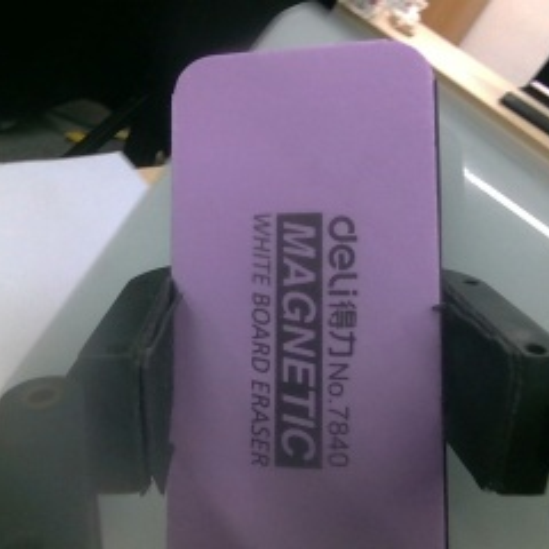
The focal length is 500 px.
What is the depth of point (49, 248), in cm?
41.1
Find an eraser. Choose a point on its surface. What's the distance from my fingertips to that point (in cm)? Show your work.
Where the fingertips would meet: pixel (294, 303), depth ≈ 11.2 cm
Eraser: pixel (307, 470), depth ≈ 7.9 cm
Forward = object depth − fingertip depth = 7.9 − 11.2 = -3.3 cm
Right of the fingertips ≈ 0.0 cm
Down from the fingertips ≈ 2.5 cm
Distance = √(forward² + right² + down²) = √((-3.3)² + 0.0² + 2.5²) = 4.1 cm
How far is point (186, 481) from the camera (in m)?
0.083
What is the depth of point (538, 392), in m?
0.065
